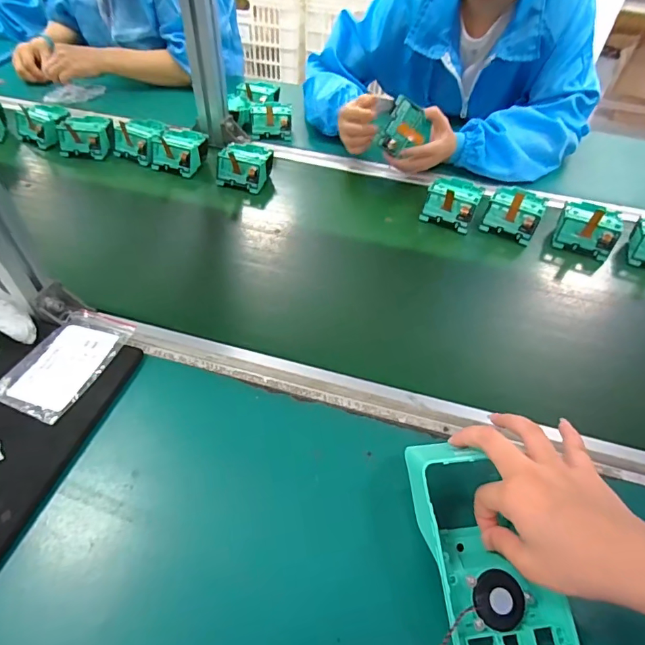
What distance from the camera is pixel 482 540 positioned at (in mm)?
316

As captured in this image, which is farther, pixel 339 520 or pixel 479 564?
pixel 339 520

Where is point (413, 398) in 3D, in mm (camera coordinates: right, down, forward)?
(90, 75, 417)

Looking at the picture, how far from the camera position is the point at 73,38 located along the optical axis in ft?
3.24

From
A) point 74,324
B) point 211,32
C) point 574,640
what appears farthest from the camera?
point 211,32

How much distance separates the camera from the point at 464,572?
11.63 inches

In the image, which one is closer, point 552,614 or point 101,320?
point 552,614

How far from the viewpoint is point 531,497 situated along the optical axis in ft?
0.89

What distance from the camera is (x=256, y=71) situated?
1524mm

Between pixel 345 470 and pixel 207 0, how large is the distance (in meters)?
0.66

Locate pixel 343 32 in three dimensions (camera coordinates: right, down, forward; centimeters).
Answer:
(4.0, -54.3, 79.0)

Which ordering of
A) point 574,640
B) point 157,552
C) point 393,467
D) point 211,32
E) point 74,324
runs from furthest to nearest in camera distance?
point 211,32
point 74,324
point 393,467
point 157,552
point 574,640

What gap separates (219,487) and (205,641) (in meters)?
0.10

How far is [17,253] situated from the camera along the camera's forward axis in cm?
40.7

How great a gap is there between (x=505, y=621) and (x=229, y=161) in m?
0.65

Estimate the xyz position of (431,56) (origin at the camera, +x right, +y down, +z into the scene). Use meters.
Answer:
(0.195, -0.479, 0.759)

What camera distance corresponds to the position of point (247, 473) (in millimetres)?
360

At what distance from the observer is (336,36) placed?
79.0 centimetres

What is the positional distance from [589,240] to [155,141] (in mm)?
663

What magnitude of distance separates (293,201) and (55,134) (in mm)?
404

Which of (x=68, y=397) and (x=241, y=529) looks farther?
(x=68, y=397)

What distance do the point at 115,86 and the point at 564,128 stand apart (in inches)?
33.74

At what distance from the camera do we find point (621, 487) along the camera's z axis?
0.36m
